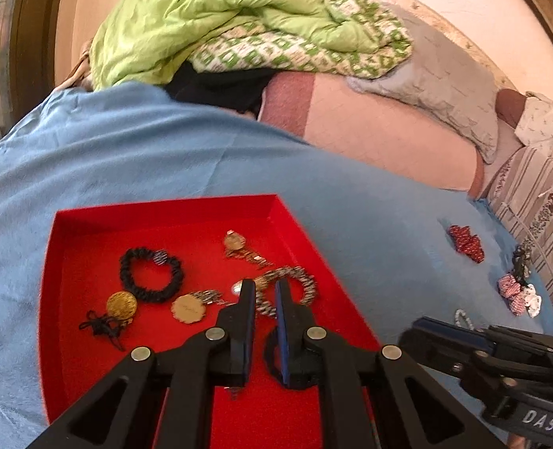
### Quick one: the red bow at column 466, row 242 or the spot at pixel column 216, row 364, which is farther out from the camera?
red bow at column 466, row 242

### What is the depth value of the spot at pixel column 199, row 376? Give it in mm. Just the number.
58

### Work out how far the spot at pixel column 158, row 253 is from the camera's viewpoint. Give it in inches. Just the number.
7.5

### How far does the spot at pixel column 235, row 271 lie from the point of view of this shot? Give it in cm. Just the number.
21.8

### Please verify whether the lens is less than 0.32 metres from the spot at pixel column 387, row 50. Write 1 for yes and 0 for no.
0

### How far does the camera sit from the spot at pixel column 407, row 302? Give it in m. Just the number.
0.252

